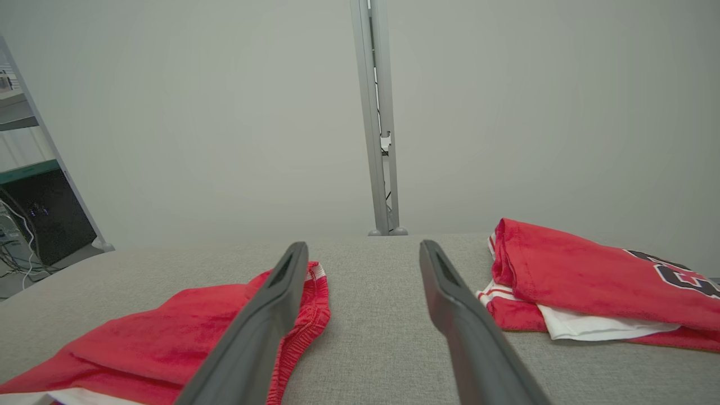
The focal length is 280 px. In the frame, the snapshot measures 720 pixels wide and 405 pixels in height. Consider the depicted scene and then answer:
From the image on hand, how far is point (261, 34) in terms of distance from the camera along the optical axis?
24.47 inches

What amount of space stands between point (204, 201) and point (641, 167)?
3.756 feet

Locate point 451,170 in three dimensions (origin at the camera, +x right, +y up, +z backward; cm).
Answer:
(23.2, 13.9, -69.4)

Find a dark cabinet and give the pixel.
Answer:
(45, 214)

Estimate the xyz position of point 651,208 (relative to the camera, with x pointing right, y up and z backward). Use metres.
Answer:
(0.715, 0.040, -0.648)

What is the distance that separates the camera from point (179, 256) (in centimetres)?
49.3

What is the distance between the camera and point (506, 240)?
33.3cm

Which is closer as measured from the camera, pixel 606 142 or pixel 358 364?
pixel 358 364

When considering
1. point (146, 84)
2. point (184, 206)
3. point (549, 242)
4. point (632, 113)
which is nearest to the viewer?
point (549, 242)

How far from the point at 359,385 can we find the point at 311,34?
0.686 m

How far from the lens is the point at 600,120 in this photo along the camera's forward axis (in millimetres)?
591

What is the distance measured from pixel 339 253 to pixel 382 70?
0.451m

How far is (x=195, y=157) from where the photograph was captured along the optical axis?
775 mm

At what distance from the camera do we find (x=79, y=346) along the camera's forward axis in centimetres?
20.3

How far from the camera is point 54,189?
57.73 inches

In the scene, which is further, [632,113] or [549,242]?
[632,113]

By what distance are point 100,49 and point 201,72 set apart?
287 millimetres

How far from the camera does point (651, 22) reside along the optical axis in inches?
19.74
